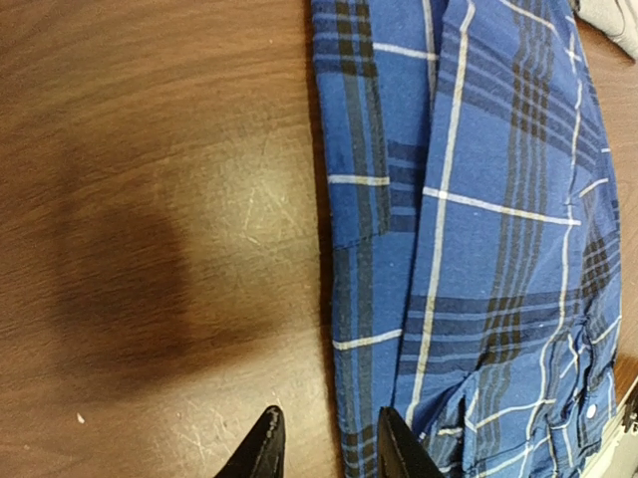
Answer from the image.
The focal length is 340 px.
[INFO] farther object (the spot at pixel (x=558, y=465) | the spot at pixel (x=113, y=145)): spot at pixel (x=558, y=465)
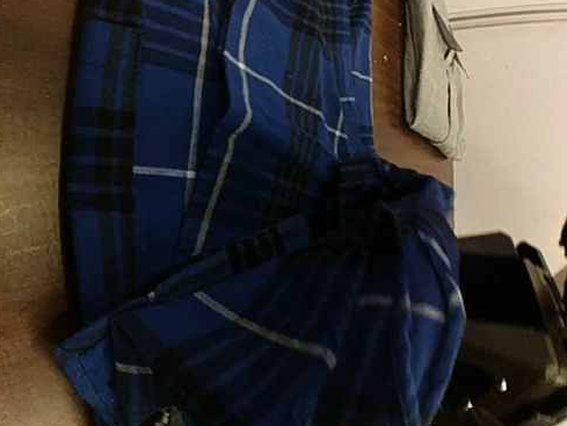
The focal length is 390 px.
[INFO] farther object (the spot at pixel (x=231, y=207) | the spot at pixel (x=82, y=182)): spot at pixel (x=231, y=207)
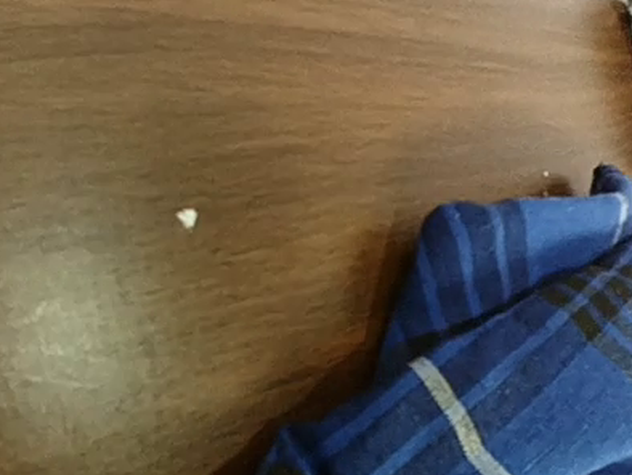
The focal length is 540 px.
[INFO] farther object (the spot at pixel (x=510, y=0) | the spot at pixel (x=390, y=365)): spot at pixel (x=510, y=0)
